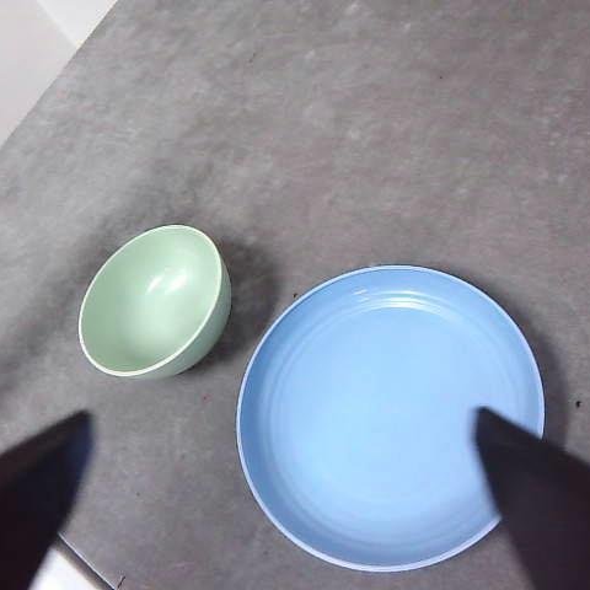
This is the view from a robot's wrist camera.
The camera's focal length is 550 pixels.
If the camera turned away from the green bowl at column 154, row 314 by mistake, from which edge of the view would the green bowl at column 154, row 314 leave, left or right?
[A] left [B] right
A
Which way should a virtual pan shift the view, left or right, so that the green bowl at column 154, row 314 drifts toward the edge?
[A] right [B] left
A
